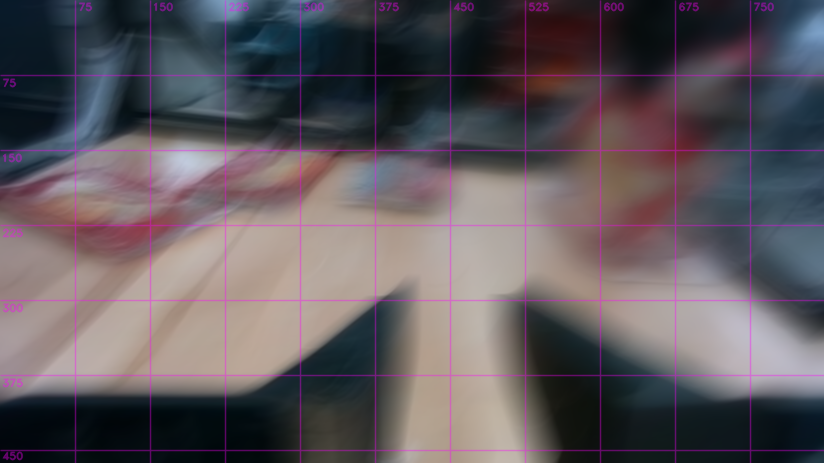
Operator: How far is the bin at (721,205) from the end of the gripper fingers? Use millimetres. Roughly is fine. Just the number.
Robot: 361
